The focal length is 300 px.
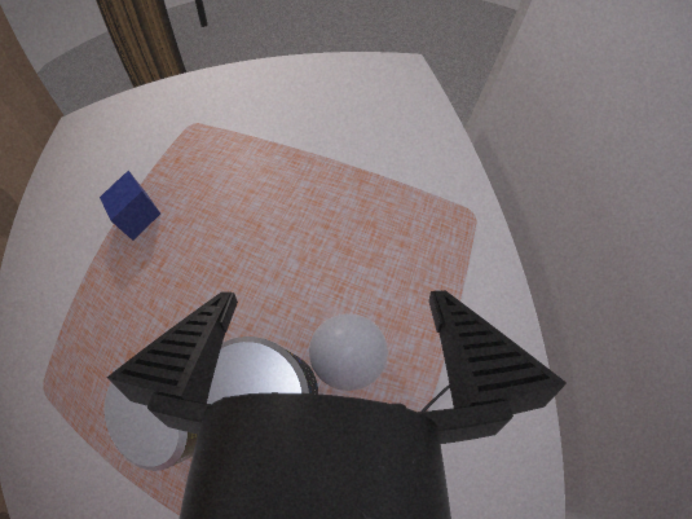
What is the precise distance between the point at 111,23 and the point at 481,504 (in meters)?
2.624

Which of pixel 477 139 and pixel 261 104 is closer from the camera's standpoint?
pixel 261 104

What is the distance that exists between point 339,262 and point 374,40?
255.3 centimetres

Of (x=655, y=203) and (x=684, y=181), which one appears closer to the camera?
(x=684, y=181)

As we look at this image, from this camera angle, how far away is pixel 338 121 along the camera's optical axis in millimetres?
398

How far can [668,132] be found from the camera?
20.0cm

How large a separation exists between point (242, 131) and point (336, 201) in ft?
0.610

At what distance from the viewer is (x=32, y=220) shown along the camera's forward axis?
317mm

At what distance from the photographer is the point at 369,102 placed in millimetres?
418

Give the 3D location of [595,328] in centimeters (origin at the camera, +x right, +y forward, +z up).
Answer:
(44.0, 39.0, -12.8)

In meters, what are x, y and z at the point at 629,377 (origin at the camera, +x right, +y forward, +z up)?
(0.457, 0.302, -0.200)

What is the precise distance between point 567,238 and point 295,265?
49.3cm

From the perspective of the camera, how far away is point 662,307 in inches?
9.74

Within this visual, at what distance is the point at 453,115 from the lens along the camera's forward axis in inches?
16.49

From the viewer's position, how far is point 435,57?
2000mm

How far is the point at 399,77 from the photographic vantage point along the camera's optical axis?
0.453 meters

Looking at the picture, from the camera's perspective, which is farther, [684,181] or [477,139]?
[477,139]
